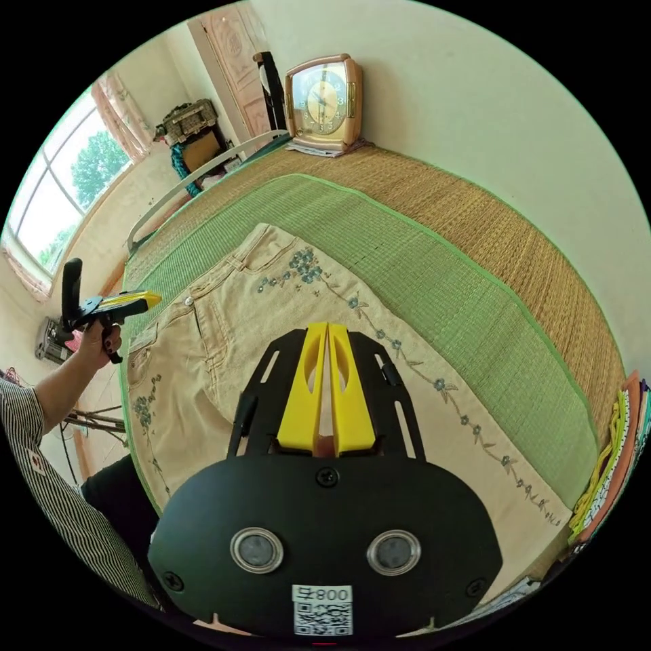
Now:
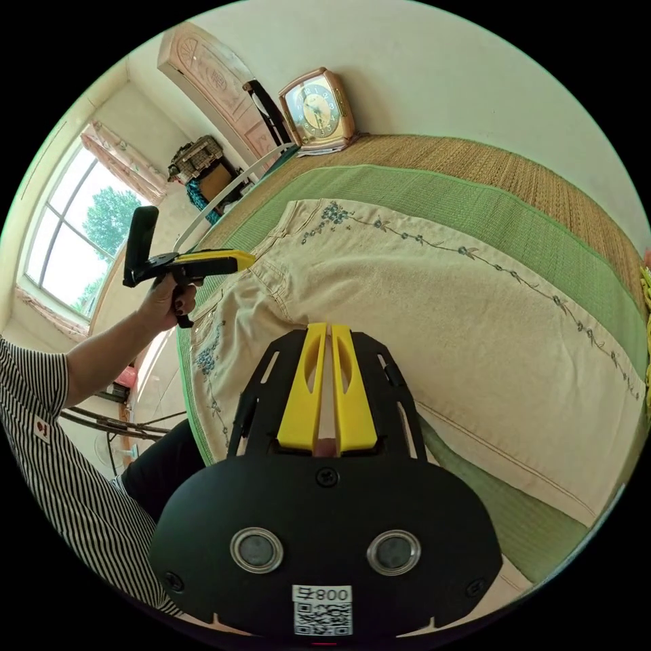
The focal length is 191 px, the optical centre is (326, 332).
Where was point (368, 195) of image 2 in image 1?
[346, 246]
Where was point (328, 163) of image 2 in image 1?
[315, 170]
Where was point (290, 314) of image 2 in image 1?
[223, 408]
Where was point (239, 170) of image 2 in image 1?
[229, 143]
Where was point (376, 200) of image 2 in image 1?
[353, 259]
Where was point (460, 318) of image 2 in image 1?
hidden
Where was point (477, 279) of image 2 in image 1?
[434, 426]
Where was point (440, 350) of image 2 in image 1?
hidden
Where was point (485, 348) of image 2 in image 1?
hidden
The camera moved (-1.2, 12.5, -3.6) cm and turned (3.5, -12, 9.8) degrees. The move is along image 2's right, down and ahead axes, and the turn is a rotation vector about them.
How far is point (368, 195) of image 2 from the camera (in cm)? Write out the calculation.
Match in image 1: (346, 246)
Lens distortion: too large to triangulate
Estimated depth ≈ 26.9 cm
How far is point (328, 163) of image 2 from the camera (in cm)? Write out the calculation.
Match in image 1: (315, 170)
Lens distortion: too large to triangulate
Estimated depth ≈ 40.1 cm
